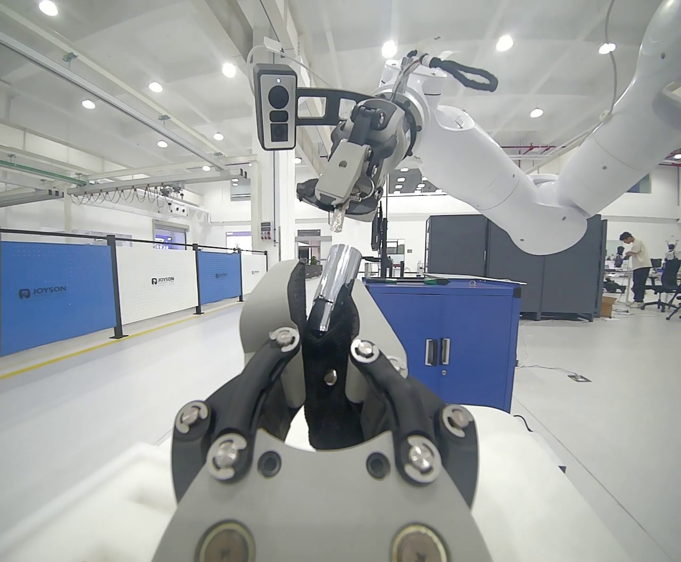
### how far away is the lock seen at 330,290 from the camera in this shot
12 centimeters

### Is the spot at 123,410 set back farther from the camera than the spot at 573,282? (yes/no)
no

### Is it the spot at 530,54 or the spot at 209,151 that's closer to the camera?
the spot at 530,54

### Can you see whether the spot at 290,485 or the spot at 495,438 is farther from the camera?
the spot at 495,438

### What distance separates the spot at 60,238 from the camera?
247 centimeters

